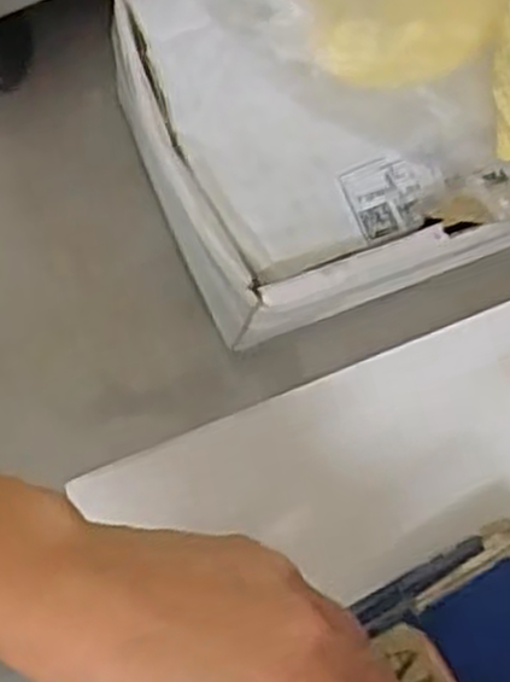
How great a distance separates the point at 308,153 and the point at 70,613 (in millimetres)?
172

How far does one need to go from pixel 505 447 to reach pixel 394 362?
0.178 feet

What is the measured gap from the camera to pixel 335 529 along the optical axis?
39.2 centimetres

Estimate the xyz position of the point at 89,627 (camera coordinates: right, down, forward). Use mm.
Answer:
(-47, 80, 279)

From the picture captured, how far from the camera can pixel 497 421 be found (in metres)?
0.412

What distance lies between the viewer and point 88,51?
419 mm

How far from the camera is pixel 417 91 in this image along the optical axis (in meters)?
0.329

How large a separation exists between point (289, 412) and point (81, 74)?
0.575 feet

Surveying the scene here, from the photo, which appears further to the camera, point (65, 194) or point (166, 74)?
point (65, 194)

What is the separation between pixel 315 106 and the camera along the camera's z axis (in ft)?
1.111

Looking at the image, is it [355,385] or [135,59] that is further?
[355,385]

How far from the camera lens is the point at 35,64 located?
0.424 meters

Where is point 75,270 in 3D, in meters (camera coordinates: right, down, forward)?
(-0.077, -0.030, 0.407)

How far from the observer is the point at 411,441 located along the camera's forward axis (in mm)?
407

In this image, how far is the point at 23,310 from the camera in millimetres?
404

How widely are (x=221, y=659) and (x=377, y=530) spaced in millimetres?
128

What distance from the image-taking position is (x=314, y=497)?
394 millimetres

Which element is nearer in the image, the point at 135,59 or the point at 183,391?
the point at 135,59

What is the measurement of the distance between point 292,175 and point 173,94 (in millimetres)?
53

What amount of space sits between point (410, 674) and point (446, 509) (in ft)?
0.224

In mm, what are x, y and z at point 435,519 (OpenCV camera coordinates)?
(69, 68, 399)
